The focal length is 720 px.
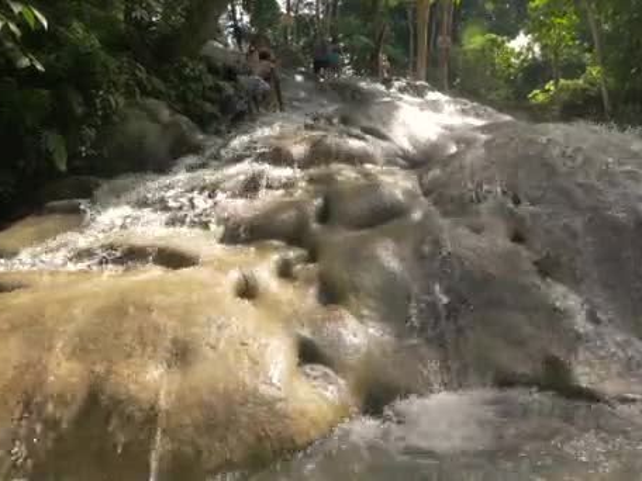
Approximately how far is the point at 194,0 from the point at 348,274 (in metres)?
7.35

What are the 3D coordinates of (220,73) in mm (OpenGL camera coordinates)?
(-1809, 3008, -13049)

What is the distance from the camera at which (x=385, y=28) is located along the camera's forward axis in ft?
70.3

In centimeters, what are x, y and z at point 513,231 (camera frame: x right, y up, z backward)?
(172, 8, -634)

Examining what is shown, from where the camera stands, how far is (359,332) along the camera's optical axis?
4.79 m

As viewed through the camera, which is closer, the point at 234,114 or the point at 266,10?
the point at 234,114

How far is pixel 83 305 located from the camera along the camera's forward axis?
14.7 feet

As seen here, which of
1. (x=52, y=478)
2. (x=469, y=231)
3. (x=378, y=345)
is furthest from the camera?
(x=469, y=231)

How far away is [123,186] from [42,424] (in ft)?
16.7

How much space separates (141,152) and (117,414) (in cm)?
634

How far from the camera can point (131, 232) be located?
639 cm

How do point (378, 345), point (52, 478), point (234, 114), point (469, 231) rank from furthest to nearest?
point (234, 114) → point (469, 231) → point (378, 345) → point (52, 478)

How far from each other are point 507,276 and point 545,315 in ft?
1.53

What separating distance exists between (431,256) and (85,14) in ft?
21.1

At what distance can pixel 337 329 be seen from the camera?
4728 mm

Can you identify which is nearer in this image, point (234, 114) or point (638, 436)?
point (638, 436)

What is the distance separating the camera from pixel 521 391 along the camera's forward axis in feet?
15.0

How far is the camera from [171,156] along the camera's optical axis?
32.5 ft

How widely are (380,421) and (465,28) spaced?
103 feet

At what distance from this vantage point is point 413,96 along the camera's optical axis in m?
15.2

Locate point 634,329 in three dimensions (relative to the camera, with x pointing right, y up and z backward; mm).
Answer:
(2451, -700, -5490)

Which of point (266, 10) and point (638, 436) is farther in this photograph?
point (266, 10)

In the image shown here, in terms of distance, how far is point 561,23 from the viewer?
60.0 feet
